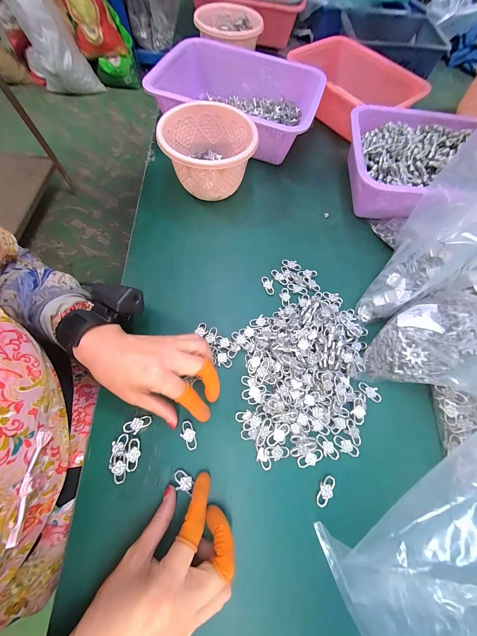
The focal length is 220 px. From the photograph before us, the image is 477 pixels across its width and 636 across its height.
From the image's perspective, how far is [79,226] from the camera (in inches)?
47.45

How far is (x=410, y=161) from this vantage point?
352mm

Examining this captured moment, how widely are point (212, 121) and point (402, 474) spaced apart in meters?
0.578

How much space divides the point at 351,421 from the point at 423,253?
0.266m

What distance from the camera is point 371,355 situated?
0.280m

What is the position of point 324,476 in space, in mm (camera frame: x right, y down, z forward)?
(99, 182, 247)

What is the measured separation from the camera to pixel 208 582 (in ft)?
0.580

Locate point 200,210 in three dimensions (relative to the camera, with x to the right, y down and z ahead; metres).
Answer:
(-0.067, -0.190, 0.381)

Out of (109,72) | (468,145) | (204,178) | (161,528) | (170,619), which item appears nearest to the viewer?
(170,619)

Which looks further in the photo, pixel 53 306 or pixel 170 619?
pixel 53 306

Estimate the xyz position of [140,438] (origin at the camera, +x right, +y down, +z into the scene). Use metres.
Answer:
(-0.113, 0.139, 0.249)

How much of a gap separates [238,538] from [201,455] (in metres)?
0.087

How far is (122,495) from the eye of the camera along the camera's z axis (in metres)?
0.233

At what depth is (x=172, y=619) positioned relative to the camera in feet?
0.540

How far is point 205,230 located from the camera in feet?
1.221

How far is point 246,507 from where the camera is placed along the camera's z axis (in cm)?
23.6

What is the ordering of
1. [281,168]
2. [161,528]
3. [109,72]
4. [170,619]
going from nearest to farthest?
[170,619]
[161,528]
[281,168]
[109,72]

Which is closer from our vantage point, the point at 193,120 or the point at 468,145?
the point at 468,145

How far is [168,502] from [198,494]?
3.4 centimetres

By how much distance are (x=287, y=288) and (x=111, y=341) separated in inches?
9.66

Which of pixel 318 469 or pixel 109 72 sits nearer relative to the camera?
pixel 318 469

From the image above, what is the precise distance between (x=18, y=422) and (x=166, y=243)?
11.45 inches

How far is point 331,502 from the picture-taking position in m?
0.238
